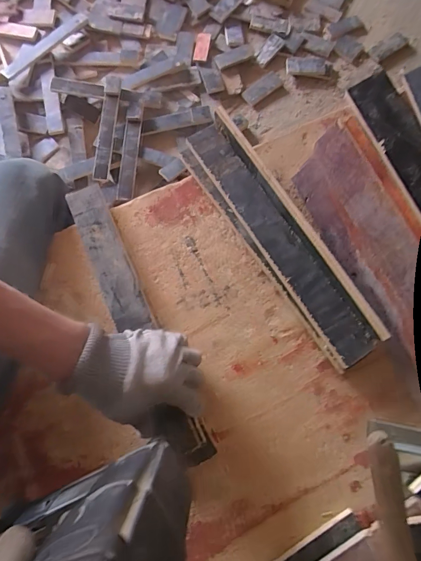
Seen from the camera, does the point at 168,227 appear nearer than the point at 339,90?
Yes

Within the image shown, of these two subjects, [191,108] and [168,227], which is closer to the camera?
[168,227]

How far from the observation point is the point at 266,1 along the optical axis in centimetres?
133.0

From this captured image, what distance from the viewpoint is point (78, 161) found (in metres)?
1.219

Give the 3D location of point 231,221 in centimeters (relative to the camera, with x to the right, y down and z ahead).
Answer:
(3.0, -8.2, 48.7)

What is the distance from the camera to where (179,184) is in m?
0.520

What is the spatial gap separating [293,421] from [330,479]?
0.077 meters

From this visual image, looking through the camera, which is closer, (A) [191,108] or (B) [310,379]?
(B) [310,379]

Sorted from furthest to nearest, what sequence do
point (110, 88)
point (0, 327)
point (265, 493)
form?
point (110, 88) > point (265, 493) > point (0, 327)

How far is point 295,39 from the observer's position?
1319 mm

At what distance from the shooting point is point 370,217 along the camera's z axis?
42.6 cm

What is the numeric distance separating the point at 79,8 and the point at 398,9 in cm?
126.9

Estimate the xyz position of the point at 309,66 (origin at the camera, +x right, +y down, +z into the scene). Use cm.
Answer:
(36.4, -78.8, 128.1)

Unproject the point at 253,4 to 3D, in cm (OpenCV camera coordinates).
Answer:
(16.4, -104.6, 132.1)

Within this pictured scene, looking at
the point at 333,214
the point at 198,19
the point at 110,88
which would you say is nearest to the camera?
the point at 333,214

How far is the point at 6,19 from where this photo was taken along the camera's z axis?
137.4 cm

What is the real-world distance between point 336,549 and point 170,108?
1324 millimetres

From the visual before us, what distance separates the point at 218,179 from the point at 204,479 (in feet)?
1.275

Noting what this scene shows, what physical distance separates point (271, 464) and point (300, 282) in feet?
0.732

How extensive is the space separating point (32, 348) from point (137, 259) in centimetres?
20.8

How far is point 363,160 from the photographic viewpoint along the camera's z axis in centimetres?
42.1

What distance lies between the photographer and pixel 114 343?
36.9cm

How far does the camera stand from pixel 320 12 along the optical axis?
1.349m
